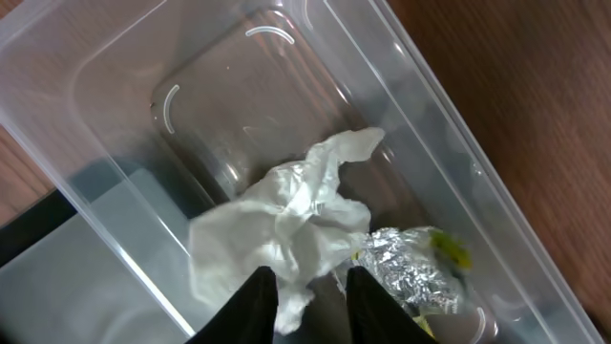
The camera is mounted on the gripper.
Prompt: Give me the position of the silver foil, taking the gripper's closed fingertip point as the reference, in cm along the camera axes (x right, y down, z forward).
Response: [6.6, 2.9, 9.9]

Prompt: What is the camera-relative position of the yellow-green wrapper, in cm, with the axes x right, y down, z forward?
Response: [8.6, 4.8, 18.9]

